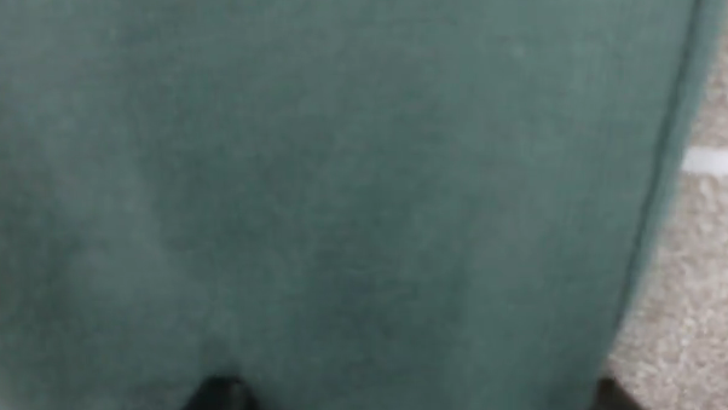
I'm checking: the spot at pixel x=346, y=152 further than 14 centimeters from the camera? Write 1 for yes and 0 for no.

0

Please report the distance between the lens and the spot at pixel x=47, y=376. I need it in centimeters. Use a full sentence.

In this image, the depth of the spot at pixel x=47, y=376 is roughly 11.5 centimeters.

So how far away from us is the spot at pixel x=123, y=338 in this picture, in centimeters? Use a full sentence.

From where the picture was taken, the spot at pixel x=123, y=338 is about 11.1 centimeters away.

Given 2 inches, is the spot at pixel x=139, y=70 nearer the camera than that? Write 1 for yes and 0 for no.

0

